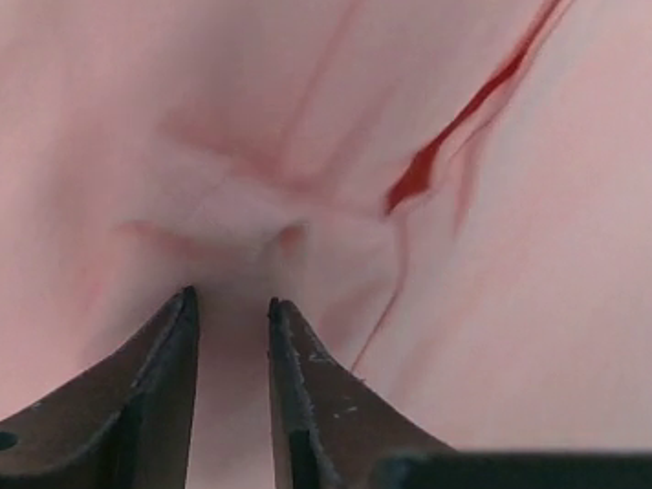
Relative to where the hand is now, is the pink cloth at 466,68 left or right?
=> right
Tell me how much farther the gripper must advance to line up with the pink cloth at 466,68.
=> 0.052 m
